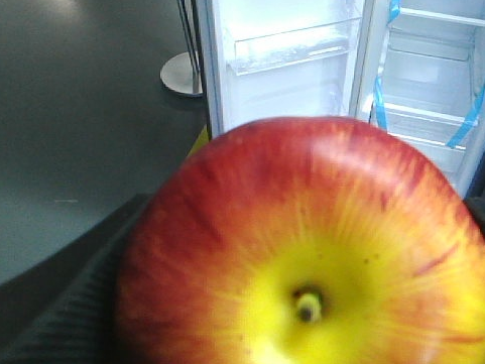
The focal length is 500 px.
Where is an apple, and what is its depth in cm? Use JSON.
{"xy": [306, 242], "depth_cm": 8.7}
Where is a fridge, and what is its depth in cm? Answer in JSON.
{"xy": [390, 5], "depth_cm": 126.4}
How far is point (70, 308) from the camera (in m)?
0.074
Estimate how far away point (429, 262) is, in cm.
8.7
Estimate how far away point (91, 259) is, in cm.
8.5
